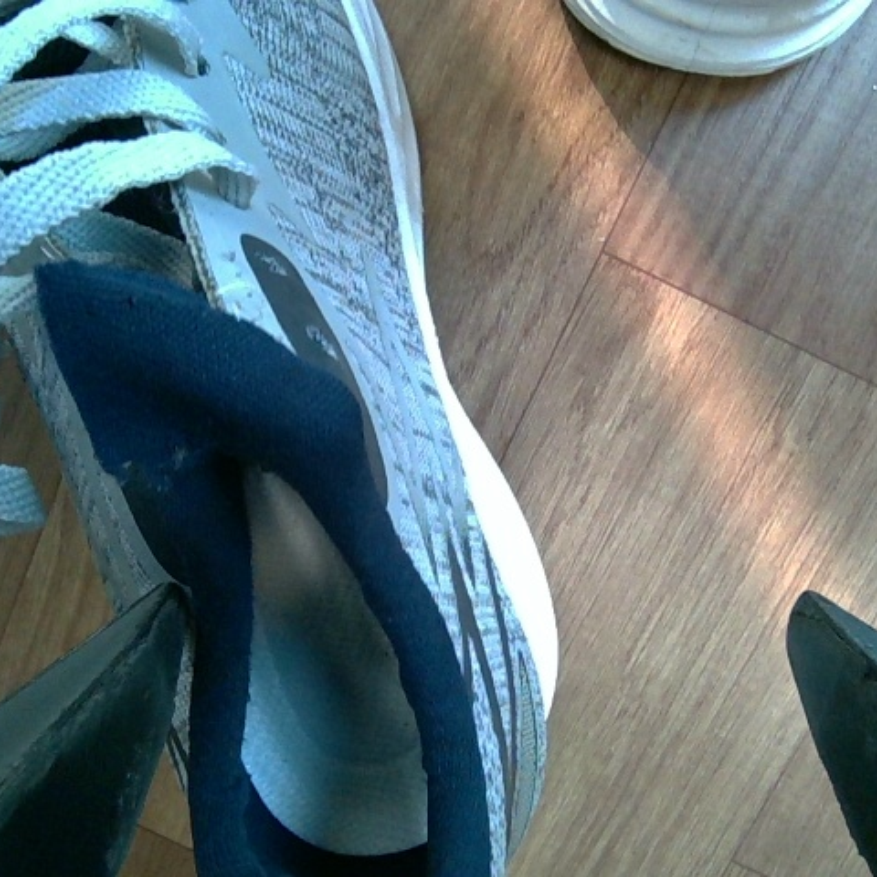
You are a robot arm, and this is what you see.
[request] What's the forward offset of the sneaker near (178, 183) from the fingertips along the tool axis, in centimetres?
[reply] 1.8
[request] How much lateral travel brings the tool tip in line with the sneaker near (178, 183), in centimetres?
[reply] left 3.9
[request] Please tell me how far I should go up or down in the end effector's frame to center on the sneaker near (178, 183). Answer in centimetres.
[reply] up 5.3
